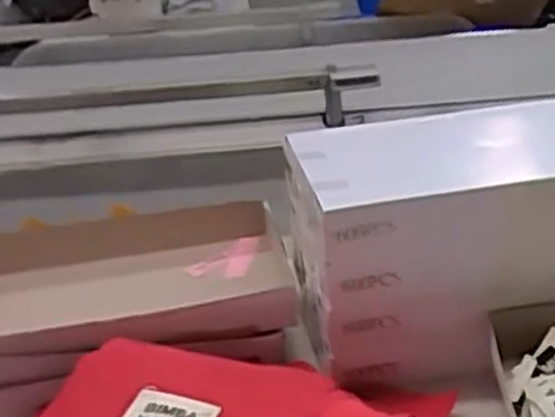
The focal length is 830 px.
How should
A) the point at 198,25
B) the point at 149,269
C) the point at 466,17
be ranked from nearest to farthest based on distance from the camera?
1. the point at 149,269
2. the point at 198,25
3. the point at 466,17

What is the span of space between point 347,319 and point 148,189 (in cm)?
63.0

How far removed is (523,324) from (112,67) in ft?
3.464

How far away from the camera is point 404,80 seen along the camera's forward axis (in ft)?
5.105

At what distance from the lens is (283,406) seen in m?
0.470

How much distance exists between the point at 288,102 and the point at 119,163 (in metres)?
0.252

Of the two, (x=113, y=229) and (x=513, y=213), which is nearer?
(x=513, y=213)

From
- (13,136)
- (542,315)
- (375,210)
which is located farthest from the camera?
(13,136)

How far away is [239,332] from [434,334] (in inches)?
5.73

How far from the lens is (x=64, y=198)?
112.9 cm

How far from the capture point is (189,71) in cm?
154.1

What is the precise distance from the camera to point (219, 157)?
1181 mm

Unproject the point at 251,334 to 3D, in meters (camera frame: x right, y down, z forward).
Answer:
(-0.019, 0.095, 0.632)

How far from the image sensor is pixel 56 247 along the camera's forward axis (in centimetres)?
74.5

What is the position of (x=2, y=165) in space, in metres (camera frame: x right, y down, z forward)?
(-0.370, -0.058, 1.147)

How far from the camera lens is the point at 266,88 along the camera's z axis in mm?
1178

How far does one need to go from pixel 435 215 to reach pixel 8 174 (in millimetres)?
750

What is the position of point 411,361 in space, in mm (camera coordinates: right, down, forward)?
(99, 113, 611)

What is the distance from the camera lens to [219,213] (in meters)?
0.758

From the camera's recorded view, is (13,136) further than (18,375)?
Yes

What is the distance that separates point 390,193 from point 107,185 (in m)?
0.669

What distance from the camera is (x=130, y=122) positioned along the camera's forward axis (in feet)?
3.850

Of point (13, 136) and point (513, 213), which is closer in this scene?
point (513, 213)
